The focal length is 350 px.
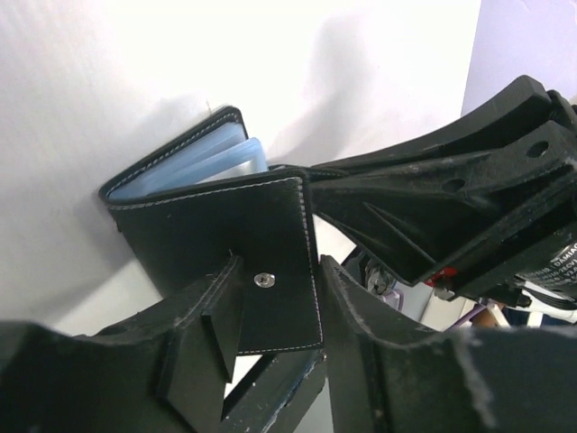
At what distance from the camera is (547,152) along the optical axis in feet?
0.423

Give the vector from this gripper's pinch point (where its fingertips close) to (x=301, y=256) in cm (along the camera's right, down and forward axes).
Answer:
(1.0, 0.1, -0.1)

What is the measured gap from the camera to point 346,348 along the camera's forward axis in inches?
2.81

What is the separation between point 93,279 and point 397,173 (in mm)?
143

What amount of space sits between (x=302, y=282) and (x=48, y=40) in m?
0.125

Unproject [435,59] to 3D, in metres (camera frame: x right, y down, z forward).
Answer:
(0.170, -0.180, 0.400)

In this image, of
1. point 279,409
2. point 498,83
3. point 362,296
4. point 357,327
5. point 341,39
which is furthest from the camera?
point 498,83

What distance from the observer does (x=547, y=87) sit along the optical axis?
52.5cm

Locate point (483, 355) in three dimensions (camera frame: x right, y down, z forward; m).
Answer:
(0.018, 0.013, 0.031)

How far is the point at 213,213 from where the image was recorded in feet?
0.439

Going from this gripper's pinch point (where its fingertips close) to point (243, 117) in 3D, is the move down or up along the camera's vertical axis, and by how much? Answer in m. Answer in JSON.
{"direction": "up", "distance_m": 0.068}

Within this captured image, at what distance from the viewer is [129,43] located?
127mm

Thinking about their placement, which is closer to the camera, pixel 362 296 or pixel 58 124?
pixel 362 296

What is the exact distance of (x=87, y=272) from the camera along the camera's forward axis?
0.140 metres

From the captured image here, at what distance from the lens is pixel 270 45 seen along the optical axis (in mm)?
185

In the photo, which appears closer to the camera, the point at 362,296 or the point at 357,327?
the point at 357,327

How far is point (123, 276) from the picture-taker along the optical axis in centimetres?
15.3

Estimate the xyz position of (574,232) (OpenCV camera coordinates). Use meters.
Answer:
(0.114, 0.006, 0.136)

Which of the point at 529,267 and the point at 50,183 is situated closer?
the point at 50,183

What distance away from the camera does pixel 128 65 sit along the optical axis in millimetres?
129

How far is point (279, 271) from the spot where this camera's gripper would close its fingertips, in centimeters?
0.8

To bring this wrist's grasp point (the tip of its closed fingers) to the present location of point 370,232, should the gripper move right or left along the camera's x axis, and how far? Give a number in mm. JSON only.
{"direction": "right", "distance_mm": 48}

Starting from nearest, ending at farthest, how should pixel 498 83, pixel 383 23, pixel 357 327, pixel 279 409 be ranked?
pixel 357 327 → pixel 383 23 → pixel 279 409 → pixel 498 83

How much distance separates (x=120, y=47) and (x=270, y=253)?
0.095m

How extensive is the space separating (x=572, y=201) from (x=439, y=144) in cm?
6.2

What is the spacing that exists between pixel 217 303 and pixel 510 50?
0.627 meters

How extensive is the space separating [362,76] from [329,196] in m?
0.141
